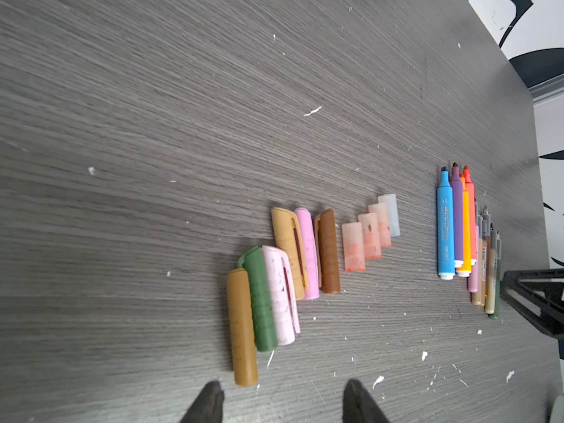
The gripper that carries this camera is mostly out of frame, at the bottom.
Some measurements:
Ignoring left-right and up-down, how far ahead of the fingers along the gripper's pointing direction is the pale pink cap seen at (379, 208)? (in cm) I'd say 16.7 cm.
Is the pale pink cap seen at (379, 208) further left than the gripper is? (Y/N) N
